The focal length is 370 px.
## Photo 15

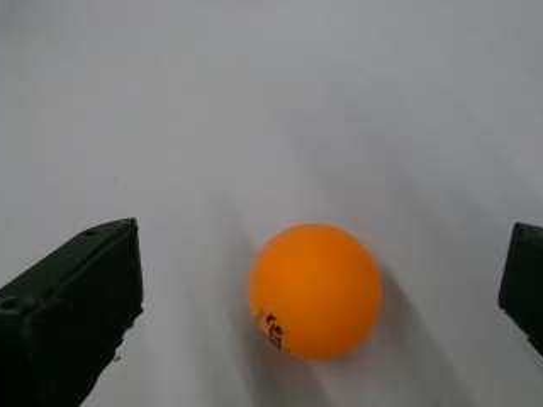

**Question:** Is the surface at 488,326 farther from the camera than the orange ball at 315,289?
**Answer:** yes

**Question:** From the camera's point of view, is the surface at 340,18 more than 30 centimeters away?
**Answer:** no

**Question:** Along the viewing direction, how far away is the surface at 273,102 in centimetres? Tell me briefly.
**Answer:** Estimated at 17.6 centimeters.

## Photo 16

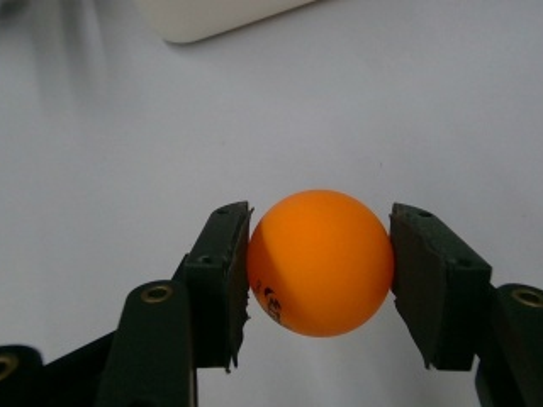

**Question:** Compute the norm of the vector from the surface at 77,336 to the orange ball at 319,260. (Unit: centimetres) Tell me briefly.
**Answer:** Roughly 19.0 centimeters in a straight line.

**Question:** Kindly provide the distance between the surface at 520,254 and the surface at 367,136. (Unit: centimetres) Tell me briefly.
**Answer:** Roughly 11.2 centimeters.

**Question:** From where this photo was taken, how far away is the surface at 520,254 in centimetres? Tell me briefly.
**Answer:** Somewhere near 19.4 centimeters.

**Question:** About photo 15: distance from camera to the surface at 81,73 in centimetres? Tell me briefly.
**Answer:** Approximately 20.3 centimeters.

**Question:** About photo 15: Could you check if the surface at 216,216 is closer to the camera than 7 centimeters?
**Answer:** no

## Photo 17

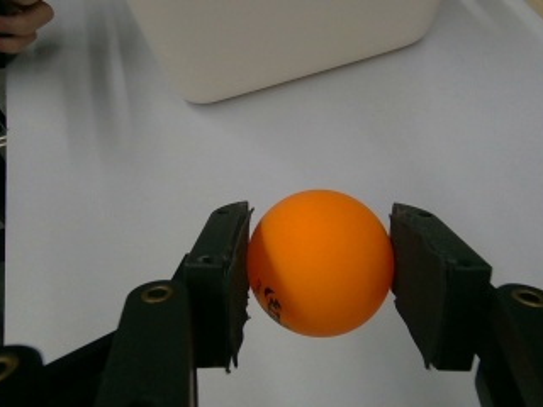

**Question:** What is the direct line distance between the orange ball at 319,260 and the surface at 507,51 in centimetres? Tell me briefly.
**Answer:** It comes to 36.7 centimeters.

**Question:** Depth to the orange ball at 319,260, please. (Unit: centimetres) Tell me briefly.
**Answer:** Somewhere near 7.2 centimeters.

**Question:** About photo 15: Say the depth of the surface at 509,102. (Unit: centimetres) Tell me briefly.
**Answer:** It's 15.9 centimeters away.

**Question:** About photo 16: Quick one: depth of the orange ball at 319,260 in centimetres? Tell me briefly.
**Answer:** 7.3 centimeters from the camera.

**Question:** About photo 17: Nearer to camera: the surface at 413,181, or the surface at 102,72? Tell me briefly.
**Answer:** The surface at 413,181.

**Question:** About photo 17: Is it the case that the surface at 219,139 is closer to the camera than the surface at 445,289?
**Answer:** no

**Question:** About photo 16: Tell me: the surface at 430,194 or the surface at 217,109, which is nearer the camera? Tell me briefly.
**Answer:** I'd say the surface at 430,194.

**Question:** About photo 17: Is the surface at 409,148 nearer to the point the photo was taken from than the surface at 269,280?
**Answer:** no

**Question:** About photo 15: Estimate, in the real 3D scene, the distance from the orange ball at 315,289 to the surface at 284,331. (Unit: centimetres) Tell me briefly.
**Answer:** Roughly 1.5 centimeters in a straight line.

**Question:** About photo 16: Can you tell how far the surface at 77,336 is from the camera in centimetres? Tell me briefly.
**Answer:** Somewhere near 20.8 centimeters.

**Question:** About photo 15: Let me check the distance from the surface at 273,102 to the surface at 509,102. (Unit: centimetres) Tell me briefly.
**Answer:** Approximately 10.6 centimeters.

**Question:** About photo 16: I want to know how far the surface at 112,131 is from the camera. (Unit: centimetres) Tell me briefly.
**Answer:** About 27.2 centimeters.

